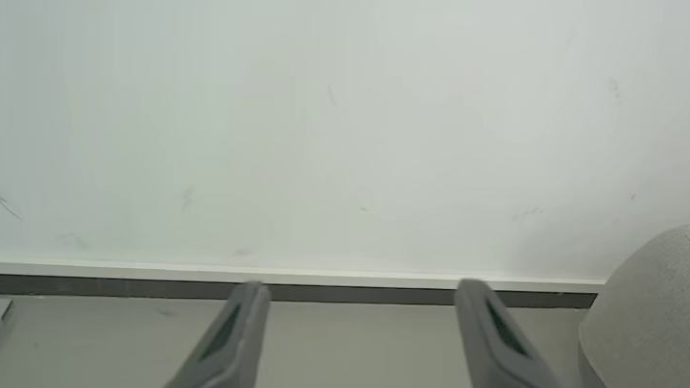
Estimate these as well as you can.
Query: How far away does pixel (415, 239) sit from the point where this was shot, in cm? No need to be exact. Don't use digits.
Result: Eighty-two centimetres.
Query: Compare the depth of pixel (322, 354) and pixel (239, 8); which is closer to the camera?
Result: Pixel (239, 8).
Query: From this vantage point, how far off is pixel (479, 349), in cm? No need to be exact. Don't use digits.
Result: Nine centimetres.
